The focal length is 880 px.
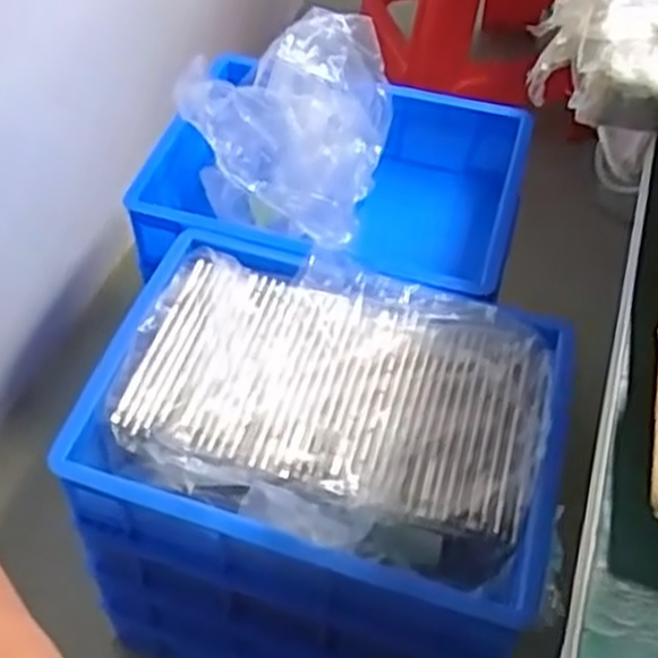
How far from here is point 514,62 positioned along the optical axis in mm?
1473

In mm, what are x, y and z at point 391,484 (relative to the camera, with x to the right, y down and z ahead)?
(51, 129, 768)

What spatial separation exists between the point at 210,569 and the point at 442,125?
2.055ft

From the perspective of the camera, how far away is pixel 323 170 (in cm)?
103.0

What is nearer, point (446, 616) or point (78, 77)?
point (446, 616)

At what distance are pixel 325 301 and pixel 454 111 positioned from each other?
0.364m

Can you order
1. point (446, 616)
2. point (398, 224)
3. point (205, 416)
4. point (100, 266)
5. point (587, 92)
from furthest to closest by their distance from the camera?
point (100, 266)
point (398, 224)
point (205, 416)
point (446, 616)
point (587, 92)

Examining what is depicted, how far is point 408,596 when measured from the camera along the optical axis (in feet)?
2.333

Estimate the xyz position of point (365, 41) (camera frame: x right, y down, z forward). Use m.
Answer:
(0.043, -0.336, 1.007)

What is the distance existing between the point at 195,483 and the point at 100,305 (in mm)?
711

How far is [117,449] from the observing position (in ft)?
2.616

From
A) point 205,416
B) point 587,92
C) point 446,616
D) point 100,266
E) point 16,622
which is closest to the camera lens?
point 16,622

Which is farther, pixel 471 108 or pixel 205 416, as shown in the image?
pixel 471 108

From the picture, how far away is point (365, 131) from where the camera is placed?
1.018m

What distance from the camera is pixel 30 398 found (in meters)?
1.428

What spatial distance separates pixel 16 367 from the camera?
1425mm

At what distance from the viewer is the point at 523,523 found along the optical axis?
30.30 inches

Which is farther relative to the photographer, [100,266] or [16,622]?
[100,266]

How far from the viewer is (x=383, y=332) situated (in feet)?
2.843

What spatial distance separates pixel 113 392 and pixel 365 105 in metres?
0.468

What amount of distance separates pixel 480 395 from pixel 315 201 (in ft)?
0.967

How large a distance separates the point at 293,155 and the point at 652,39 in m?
0.533

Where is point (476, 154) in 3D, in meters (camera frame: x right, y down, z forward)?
(0.191, -0.227, 1.145)
